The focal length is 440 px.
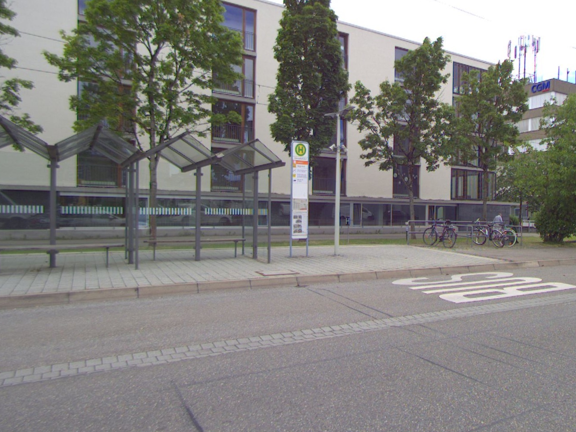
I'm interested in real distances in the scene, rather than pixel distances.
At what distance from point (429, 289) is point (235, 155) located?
5905 millimetres

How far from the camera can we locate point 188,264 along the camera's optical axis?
10337 mm

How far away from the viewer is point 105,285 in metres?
7.80

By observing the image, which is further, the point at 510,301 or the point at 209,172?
the point at 209,172

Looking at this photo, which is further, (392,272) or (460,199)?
(460,199)

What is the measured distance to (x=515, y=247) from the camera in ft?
48.8

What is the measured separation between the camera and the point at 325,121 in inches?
801

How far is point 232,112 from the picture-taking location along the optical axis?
739 inches

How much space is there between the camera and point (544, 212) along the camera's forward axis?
18.5 meters

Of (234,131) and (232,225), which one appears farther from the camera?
(234,131)

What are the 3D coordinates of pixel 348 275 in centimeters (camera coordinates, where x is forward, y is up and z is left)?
(961, -125, -135)

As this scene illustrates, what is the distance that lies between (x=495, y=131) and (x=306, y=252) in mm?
19019

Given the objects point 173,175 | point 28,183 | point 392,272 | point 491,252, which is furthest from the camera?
point 173,175

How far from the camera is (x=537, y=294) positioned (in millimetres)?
8161

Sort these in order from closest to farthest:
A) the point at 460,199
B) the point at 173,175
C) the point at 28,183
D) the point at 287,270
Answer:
1. the point at 287,270
2. the point at 28,183
3. the point at 173,175
4. the point at 460,199

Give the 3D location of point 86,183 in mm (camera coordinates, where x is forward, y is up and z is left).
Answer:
(23332, 1576, 9939)

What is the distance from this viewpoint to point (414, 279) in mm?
9423

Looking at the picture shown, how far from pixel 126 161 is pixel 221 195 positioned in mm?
14386

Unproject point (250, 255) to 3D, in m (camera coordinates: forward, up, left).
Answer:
(11.81, -0.99, 0.96)

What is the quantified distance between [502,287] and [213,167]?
2230cm

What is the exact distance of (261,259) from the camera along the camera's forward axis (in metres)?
11.2

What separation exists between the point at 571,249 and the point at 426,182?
18339 mm

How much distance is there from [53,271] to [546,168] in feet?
52.8
